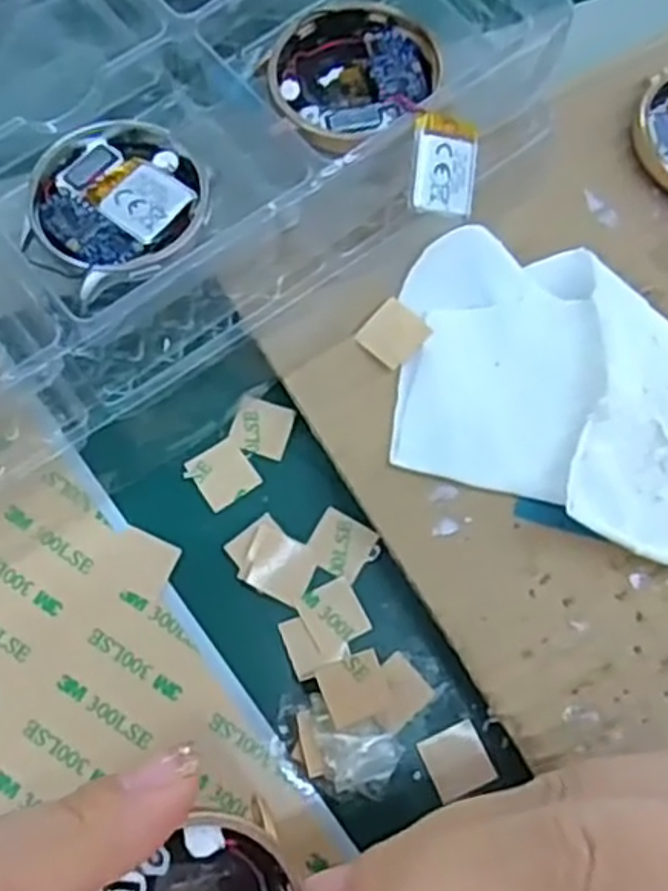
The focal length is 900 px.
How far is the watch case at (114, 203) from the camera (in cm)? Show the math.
Endpoints: (37, 263), (168, 132)
Physical span ≈ 4.7 cm
Span in the image = √((168 - 37)² + (263 - 132)²) = 185 px
Depth = focal length · physical span / span in the image = 900 · 4.7 / 185 = 22.9 cm
